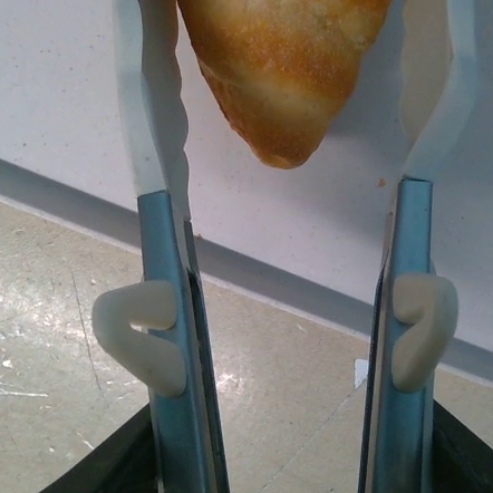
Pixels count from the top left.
How far must you still advance to be level with the bread at (279, 67)? A rough figure will do. Write numbers in words.

Five centimetres

how much do we translate the arm in the plane normal to the approach direction to target the bread at (279, 67)
A rough figure will do. Write numbers in words.

Left: zero centimetres, then up: seven centimetres

